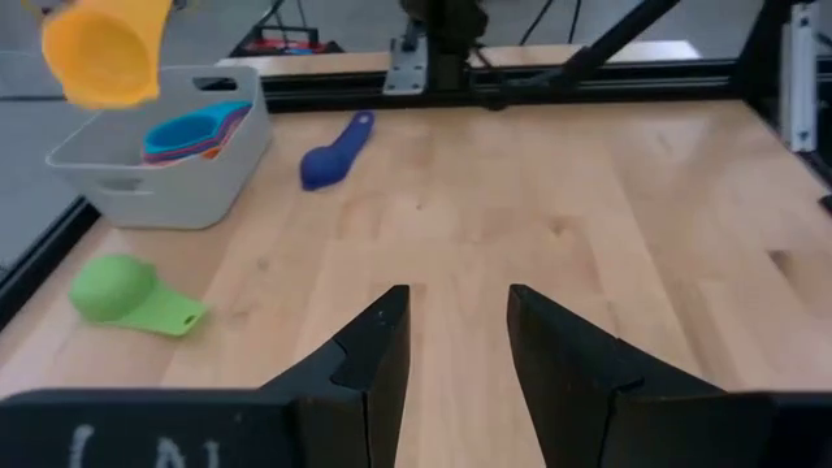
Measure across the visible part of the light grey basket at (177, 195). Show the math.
Actual size ≈ 21.5 cm
Edges: (102, 212), (259, 84)
Size in pixels = √((259 − 102)² + (212 − 84)²) = 203 px
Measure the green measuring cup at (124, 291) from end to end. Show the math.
Actual size ≈ 10.1 cm
Edges: (72, 283), (200, 303)
Size in pixels = √((200 − 72)² + (303 − 283)²) = 130 px
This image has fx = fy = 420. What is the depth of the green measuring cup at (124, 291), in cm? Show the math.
Distance = focal length × actual size ÷ size in pixels = 420 × 10.1 ÷ 130 = 32.6 cm
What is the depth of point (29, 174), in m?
2.068
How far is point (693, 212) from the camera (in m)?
0.381
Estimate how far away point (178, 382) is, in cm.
30.0
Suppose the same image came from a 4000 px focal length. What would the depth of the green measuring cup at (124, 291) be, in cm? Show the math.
Distance = focal length × actual size ÷ size in pixels = 4000 × 10.1 ÷ 130 = 310.8 cm
